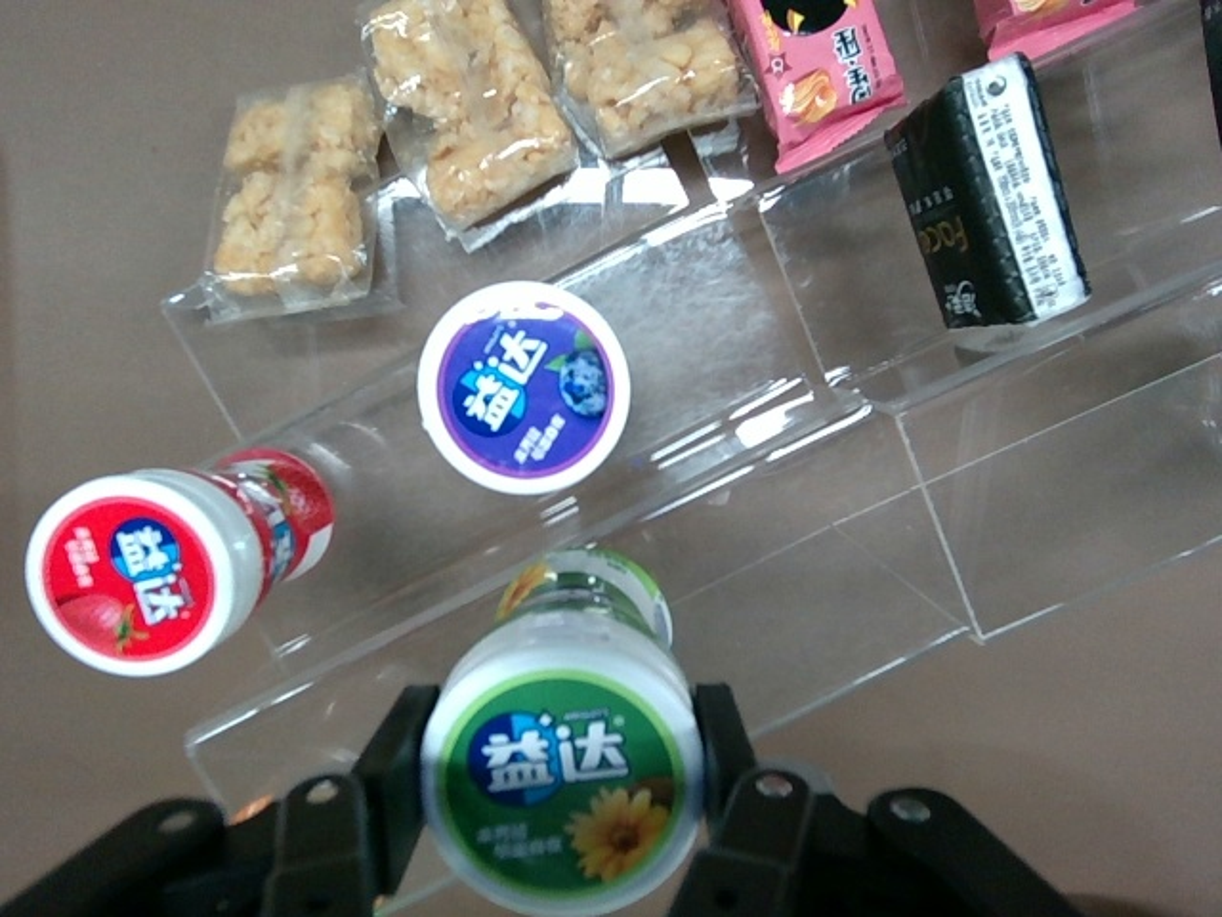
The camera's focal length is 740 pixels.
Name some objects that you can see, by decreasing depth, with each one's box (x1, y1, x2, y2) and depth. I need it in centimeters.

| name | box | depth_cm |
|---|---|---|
| clear acrylic display rack | [166, 0, 1222, 810] | 35.9 |
| clear wrapped snack | [361, 0, 579, 235] | 30.5 |
| clear wrapped snack | [202, 71, 382, 321] | 29.8 |
| clear wrapped snack | [542, 0, 758, 159] | 29.0 |
| pink snack package | [727, 0, 905, 172] | 27.9 |
| black snack package | [884, 53, 1090, 329] | 21.0 |

